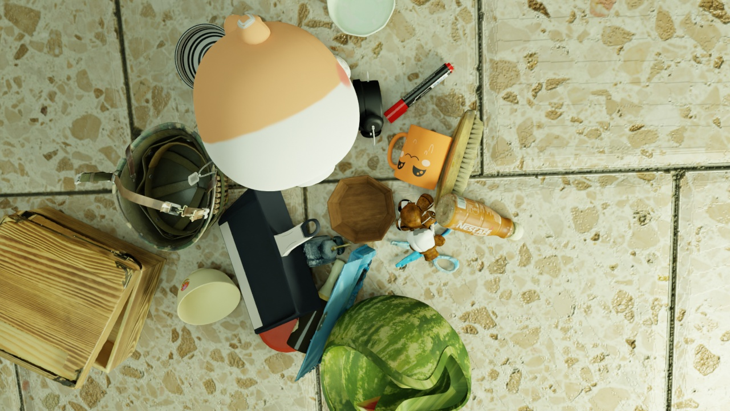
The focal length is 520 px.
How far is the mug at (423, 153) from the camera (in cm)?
93.3
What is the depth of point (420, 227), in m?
0.911
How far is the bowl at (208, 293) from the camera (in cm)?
101.0
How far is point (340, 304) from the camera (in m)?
0.921
